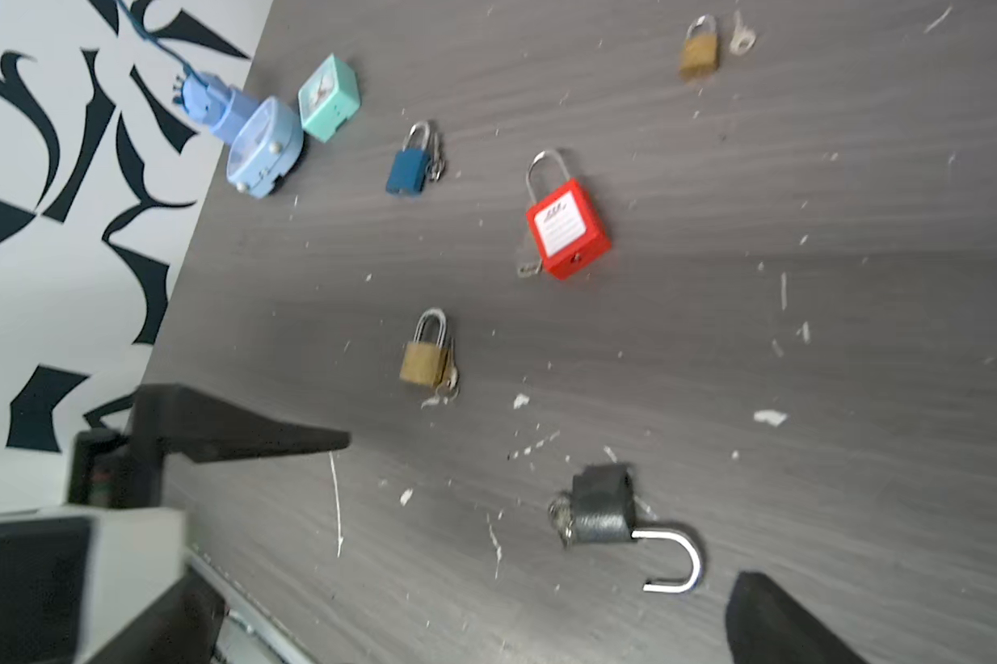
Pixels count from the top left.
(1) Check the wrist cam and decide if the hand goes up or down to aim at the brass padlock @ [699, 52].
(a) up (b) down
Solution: (a)
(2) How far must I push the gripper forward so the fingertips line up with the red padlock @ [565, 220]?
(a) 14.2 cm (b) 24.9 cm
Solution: (b)
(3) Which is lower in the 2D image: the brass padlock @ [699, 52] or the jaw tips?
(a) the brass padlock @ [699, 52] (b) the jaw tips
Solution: (b)
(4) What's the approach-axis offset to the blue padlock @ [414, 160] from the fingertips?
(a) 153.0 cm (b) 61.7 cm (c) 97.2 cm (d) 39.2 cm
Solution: (d)
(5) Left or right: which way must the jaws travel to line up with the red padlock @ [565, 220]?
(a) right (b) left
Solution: (a)
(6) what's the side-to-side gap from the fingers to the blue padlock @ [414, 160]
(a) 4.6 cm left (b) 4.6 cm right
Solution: (a)
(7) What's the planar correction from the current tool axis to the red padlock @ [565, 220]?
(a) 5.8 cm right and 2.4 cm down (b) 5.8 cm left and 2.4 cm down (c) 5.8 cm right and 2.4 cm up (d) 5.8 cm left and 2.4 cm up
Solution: (a)
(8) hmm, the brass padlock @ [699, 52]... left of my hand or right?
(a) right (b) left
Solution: (a)
